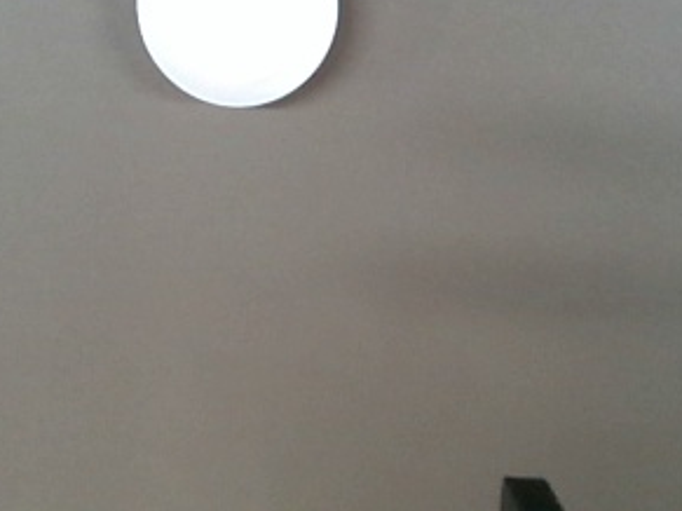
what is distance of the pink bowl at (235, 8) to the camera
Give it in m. 0.568 m
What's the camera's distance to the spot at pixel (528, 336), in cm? 63.2 cm
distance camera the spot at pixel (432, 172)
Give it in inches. 23.7 in
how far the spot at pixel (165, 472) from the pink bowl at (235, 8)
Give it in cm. 33.1 cm
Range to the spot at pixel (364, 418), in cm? 64.7 cm
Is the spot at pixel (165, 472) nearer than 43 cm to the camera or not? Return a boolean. false
